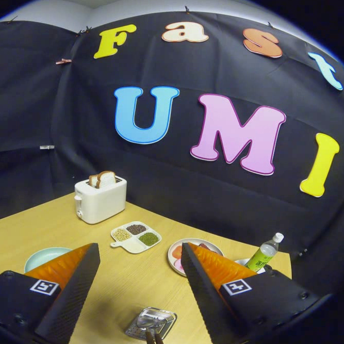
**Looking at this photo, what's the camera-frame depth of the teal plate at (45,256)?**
Looks like 33.7 cm.

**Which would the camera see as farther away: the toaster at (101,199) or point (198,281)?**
the toaster at (101,199)

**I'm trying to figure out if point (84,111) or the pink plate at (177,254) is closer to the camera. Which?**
The pink plate at (177,254) is nearer the lens.

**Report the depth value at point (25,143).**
71.0 cm or so.

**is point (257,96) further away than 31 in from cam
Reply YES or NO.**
NO

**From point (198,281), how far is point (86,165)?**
roughly 97.5 cm

